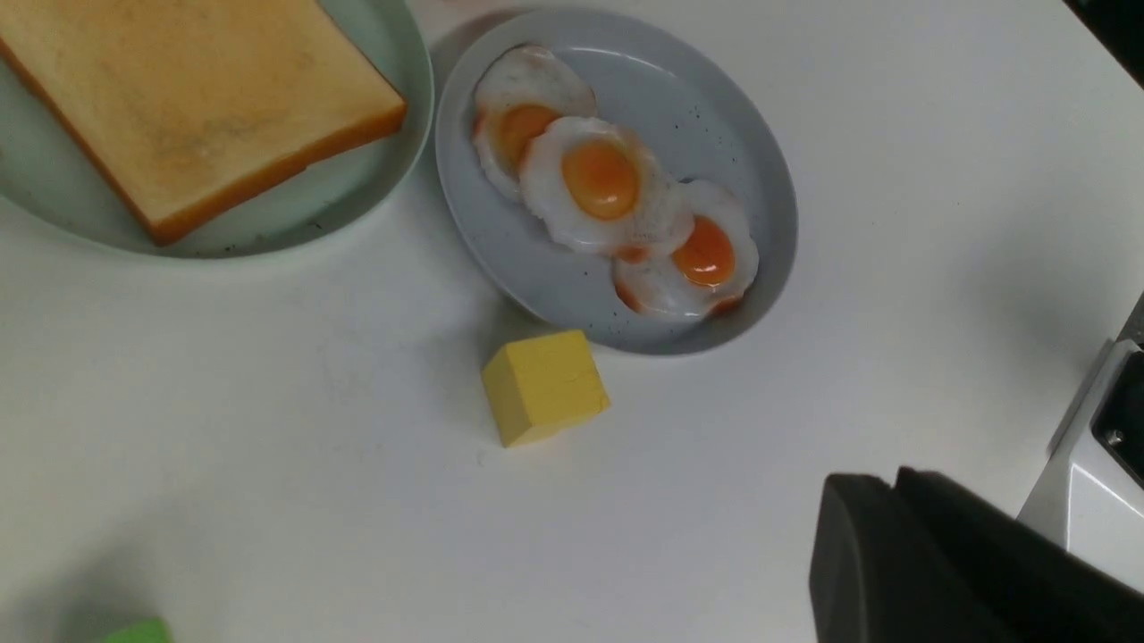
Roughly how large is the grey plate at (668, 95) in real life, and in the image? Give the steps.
True size ≈ 18.6 cm
Opposite edges: (442, 94), (790, 269)
Apparent size = √((790 − 442)² + (269 − 94)²) = 390 px
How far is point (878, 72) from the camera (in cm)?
51.1
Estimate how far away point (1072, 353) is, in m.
0.49
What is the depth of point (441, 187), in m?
0.34
